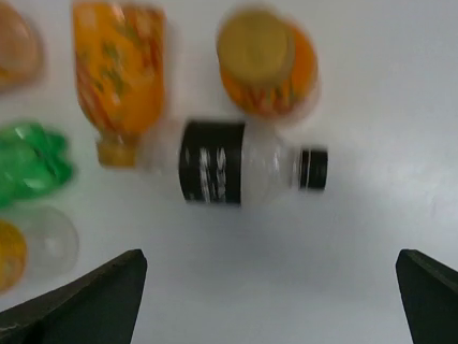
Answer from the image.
How far is the black cap near [314, 158] from the end of the gripper fingers?
6.1 inches

If I wanted my jaws lined up with the tan cap near [254, 40], how far would I slide sideways?
left 0.3 inches

To center the gripper on the green plastic bottle, go left or right?
left

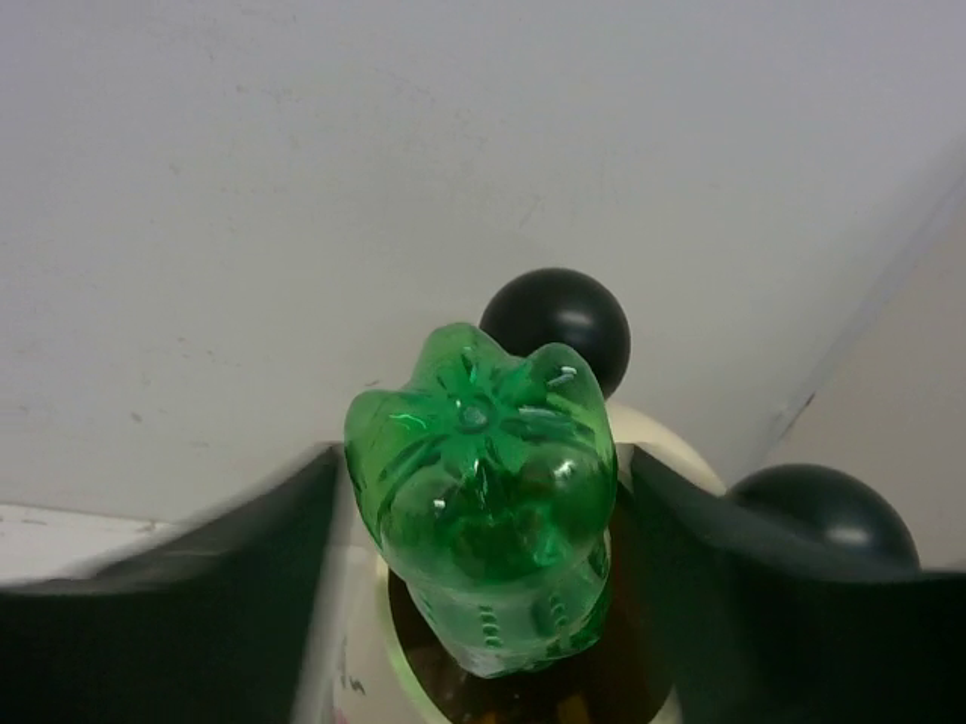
How far is the green plastic bottle from the end of the gripper fingers?
1.4 inches

